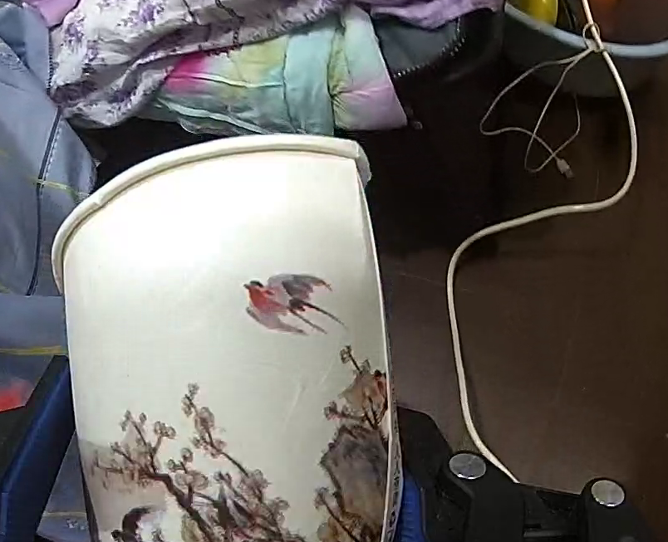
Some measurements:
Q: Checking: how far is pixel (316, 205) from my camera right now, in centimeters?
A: 9.1 cm
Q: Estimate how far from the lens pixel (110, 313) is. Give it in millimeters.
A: 86 mm
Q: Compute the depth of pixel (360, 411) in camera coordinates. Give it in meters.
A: 0.085 m
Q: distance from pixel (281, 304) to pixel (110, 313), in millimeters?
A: 32 mm
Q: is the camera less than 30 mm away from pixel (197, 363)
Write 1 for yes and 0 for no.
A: 0
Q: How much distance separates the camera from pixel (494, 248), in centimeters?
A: 62.5 cm
